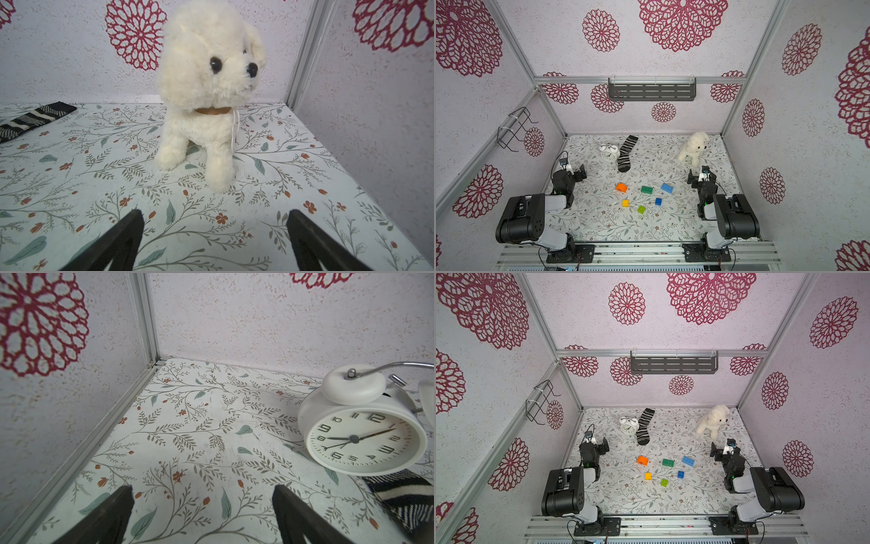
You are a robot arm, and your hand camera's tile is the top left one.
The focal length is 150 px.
[request] how far ahead along the gripper direction is the white plush dog at column 206, row 94
Roughly is fine. Tell me briefly.
[reply] The white plush dog at column 206, row 94: 0.10 metres.
[request] Do I correct left or right to get aligned with the white plush dog at column 206, row 94? Tell me briefly.
[reply] Left, that's it.
